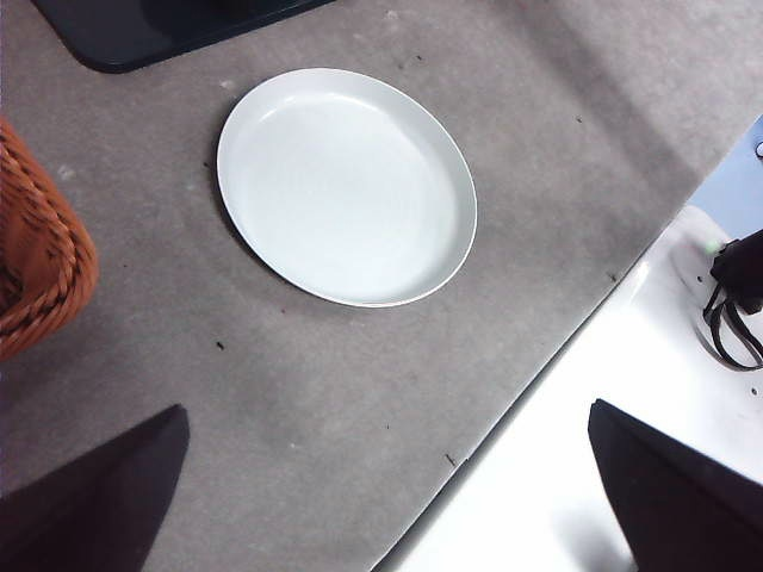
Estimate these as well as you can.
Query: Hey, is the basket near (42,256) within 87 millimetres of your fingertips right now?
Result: no
